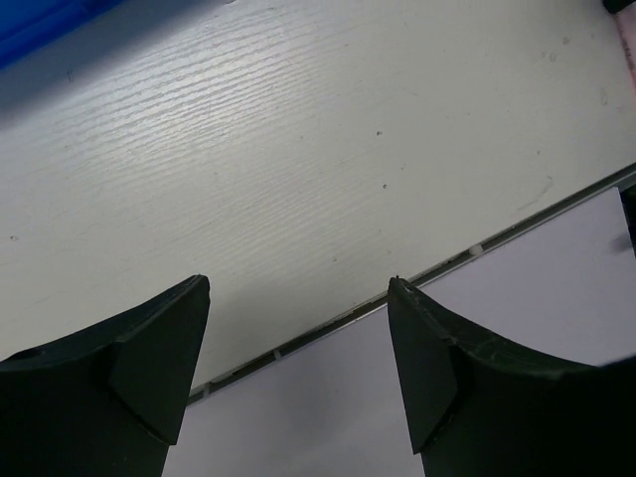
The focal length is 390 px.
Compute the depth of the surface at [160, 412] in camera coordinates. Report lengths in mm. 104 millimeters
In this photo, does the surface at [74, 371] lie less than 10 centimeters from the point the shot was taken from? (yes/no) Yes
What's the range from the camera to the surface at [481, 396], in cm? 6.6 centimeters
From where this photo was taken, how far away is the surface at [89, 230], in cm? 23.2 centimeters
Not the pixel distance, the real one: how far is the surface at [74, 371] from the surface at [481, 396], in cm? 7.1 centimeters
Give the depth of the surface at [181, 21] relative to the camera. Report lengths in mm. 228 millimeters
